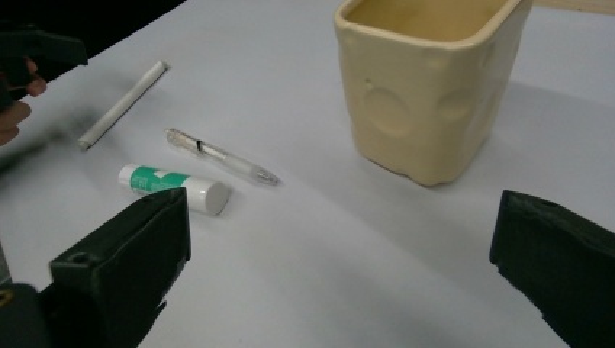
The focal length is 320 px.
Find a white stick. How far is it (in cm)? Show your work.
Pixel: (116, 112)
Edge pixels: (80, 147), (164, 63)
Apparent size = √((164 - 80)² + (147 - 63)²) = 119 px
True size ≈ 14.5 cm
Distance = focal length · true size / apparent size = 320 · 14.5 / 119 = 39.0 cm
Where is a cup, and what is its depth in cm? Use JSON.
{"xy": [428, 50], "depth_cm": 13.7}
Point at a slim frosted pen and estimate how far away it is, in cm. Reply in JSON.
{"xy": [177, 138], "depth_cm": 30.4}
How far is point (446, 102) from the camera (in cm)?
15.4
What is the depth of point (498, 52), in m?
0.149
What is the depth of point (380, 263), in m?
0.193
